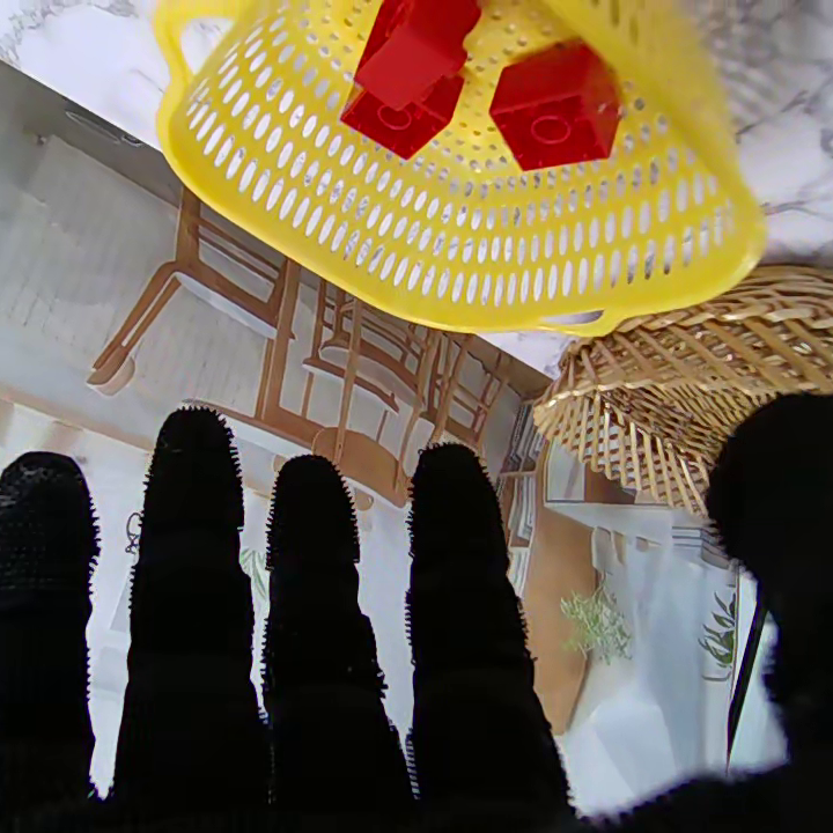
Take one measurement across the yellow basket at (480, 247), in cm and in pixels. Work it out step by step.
True size ~ 17.5 cm
Edges: (172, 167), (737, 167)
Size in the image = 737 - 172 = 565 px
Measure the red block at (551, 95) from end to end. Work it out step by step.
True size ~ 3.7 cm
Edges: (540, 52), (570, 163)
Size in the image = sqrt((570 - 540)**2 + (163 - 52)**2) = 115 px
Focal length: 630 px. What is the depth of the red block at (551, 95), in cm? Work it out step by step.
Distance from the camera = focal length * true size / size in the image = 630 * 3.7 / 115 = 20.3 cm
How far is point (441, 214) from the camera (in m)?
0.282
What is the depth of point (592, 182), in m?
0.238
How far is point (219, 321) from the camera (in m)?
0.658
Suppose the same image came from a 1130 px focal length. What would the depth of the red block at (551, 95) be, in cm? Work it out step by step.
Distance from the camera = focal length * true size / size in the image = 1130 * 3.7 / 115 = 36.4 cm
